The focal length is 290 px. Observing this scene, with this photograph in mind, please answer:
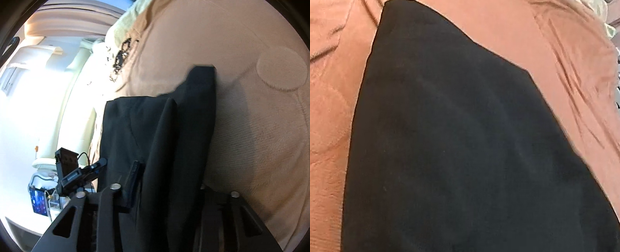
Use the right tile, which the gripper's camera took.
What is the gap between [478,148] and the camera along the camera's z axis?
16.8cm

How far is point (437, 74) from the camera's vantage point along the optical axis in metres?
0.170

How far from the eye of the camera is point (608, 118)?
72.9 centimetres

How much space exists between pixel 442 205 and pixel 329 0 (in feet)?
0.648

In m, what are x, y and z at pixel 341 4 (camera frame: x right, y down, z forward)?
(-0.098, -0.111, 0.220)

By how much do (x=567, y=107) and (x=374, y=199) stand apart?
436 mm

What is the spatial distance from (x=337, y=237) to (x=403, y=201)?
0.136ft

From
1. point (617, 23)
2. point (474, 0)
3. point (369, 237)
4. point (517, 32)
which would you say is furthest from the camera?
point (617, 23)

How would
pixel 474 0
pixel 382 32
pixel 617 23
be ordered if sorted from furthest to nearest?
1. pixel 617 23
2. pixel 474 0
3. pixel 382 32

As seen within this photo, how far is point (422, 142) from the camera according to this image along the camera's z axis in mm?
137

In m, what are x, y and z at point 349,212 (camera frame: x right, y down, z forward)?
(-0.049, 0.036, 0.112)

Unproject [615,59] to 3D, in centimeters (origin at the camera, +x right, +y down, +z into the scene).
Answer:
(55.5, -26.8, 94.2)

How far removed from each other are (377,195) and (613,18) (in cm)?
194.0

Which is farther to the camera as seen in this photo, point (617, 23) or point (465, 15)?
point (617, 23)

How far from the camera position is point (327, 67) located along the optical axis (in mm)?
173

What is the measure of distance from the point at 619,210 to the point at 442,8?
46.9 cm

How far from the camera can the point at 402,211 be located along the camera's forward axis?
0.373 feet

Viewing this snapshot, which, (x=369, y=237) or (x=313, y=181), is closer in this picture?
(x=369, y=237)

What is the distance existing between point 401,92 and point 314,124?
0.052m

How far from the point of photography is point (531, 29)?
23.28 inches

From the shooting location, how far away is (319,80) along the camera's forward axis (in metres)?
0.163

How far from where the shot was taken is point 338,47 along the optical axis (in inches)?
7.46

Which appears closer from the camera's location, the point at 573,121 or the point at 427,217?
the point at 427,217
